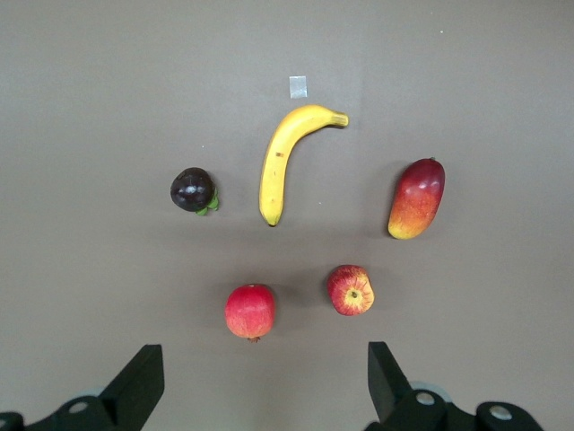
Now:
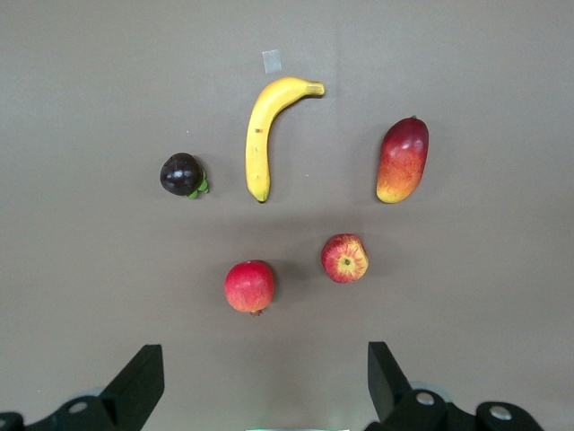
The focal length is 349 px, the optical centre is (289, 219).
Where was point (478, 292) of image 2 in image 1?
[475, 333]
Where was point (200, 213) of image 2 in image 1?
[206, 230]
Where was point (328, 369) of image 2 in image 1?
[319, 401]
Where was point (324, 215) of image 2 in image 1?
[332, 244]
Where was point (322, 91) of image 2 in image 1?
[346, 122]
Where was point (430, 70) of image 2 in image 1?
[450, 114]
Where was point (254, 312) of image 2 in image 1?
[252, 338]
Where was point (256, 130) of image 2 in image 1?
[277, 154]
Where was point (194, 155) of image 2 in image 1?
[207, 171]
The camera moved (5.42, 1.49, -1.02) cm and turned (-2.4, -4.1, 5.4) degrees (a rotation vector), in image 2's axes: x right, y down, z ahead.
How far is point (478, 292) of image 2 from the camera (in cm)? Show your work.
In image 1: (475, 333)
Lens distortion: small
Without the rotation = (475, 333) rotated by (2.4, 4.1, -5.4) degrees = (516, 302)
Shift in x = 516 - 478 = 38 px
Pixels from centre = 516 - 289 = 227 px
Depth = (focal length * move right - pixels from centre * move ahead) / shift = (349 * 5.42 - 227 * (-1.02)) / 38 = (1891.58 - (-231.54)) / 38 = 2123.12 / 38 = 55.9 cm
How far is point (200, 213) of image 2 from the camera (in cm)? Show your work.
In image 1: (206, 230)
Lens distortion: small
Without the rotation = (206, 230) rotated by (2.4, 4.1, -5.4) degrees = (233, 222)
Shift in x = 233 - 200 = 33 px
Pixels from centre = 233 - 289 = -56 px
Depth = (focal length * move right - pixels from centre * move ahead) / shift = (349 * 5.42 - (-56) * (-1.02)) / 33 = (1891.58 - 57.12) / 33 = 1834.46 / 33 = 55.6 cm
